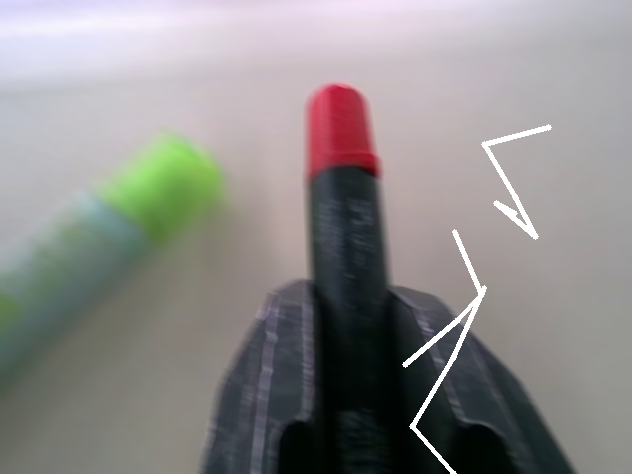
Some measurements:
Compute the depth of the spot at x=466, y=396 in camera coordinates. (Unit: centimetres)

6.1 centimeters

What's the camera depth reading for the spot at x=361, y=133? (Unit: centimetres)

10.5 centimeters

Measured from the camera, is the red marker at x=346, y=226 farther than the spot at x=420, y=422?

Yep

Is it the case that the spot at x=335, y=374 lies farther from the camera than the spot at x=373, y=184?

Nope

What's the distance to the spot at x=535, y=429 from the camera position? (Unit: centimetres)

5.9 centimeters

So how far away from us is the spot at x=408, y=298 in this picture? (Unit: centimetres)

8.4 centimeters

